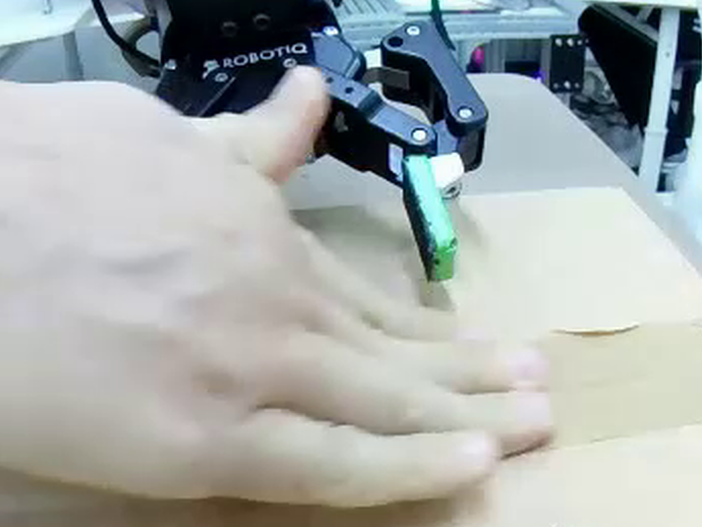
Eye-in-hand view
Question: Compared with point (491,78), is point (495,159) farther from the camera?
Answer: no

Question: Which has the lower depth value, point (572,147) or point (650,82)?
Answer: point (572,147)

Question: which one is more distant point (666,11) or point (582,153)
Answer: point (666,11)

